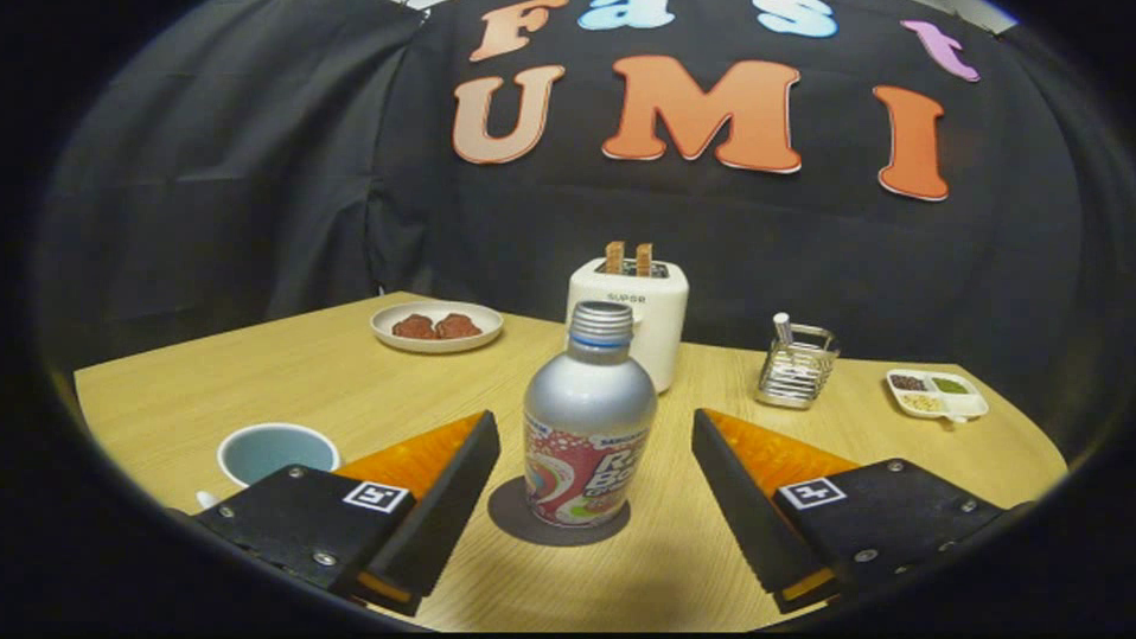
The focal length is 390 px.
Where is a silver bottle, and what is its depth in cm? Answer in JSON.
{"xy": [587, 419], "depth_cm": 17.5}
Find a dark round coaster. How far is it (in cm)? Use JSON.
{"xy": [543, 530], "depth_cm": 21.5}
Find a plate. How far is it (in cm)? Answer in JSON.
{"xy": [438, 326], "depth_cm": 58.1}
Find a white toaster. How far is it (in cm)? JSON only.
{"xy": [645, 317], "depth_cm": 41.1}
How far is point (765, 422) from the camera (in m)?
0.37
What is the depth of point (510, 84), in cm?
73.8
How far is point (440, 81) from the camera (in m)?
0.79
